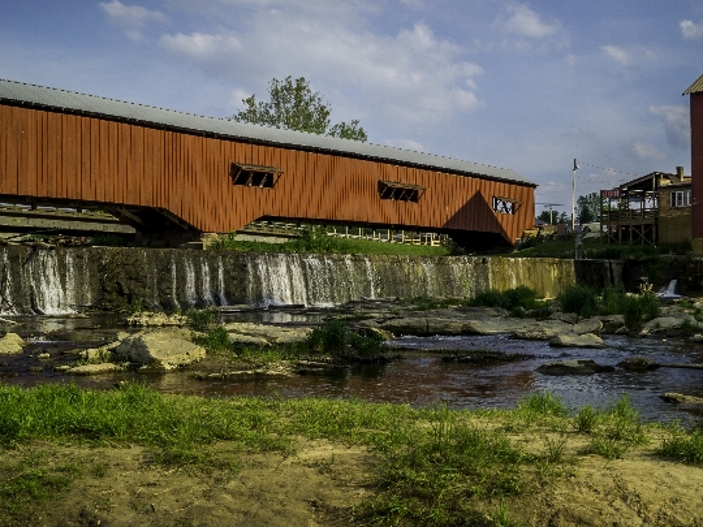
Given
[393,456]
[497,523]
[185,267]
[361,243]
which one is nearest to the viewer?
[497,523]

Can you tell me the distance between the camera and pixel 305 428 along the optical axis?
6.48 m

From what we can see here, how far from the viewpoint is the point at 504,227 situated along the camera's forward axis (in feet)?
153

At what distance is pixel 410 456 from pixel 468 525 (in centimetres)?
104

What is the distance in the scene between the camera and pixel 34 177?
28.7 m

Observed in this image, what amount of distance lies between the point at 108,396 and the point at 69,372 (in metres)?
4.16

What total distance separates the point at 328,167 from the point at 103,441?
103 feet

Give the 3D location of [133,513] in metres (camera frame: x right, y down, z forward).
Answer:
(-1.20, 1.38, 4.70)

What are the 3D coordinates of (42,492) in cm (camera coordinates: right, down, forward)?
(-178, 133, 497)

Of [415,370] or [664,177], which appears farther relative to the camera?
[664,177]

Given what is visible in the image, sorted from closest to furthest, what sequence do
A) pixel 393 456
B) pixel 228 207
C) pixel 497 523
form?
1. pixel 497 523
2. pixel 393 456
3. pixel 228 207

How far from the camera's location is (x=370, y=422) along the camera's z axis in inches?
264

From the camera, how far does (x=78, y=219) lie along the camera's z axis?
3797cm

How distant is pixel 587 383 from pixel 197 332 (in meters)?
7.08

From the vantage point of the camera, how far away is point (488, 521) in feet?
14.0

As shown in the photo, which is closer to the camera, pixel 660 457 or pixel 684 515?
pixel 684 515

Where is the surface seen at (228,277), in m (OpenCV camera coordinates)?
(-4.05, 0.48, 28.12)

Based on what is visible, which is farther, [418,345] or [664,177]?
[664,177]

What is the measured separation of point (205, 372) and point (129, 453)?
5831mm

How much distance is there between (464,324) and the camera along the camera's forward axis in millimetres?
20483

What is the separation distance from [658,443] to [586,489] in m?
1.68

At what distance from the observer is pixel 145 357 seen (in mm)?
12289

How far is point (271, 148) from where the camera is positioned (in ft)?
115
